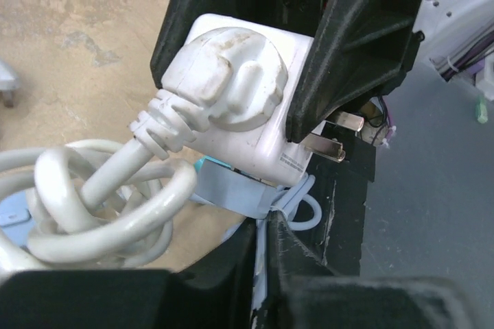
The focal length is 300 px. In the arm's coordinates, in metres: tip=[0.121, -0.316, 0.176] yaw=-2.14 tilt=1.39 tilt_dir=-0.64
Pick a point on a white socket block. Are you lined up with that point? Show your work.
White socket block: pixel (256, 150)
Where the gripper would land if lowered vertically: (265, 215)
Gap right in the picture ≈ -0.023 m
Gap up in the picture ≈ 0.002 m
Picture right, in the arm's axes = (cos(yaw), sin(yaw)) = (cos(-2.14), sin(-2.14)) = (-0.539, -0.842)
Picture up, in the arm's axes = (-sin(yaw), cos(yaw)) = (0.842, -0.539)
Move = gap right * picture right + gap up * picture up = -0.023 * (-0.539, -0.842) + 0.002 * (0.842, -0.539) = (0.014, 0.018) m
New position = tip + move = (0.121, -0.316) + (0.014, 0.018) = (0.135, -0.298) m
Distance to move = sqrt(0.014^2 + 0.018^2) = 0.023 m
Lined up (within 0.02 m)? 0.023 >= 0.02, so no
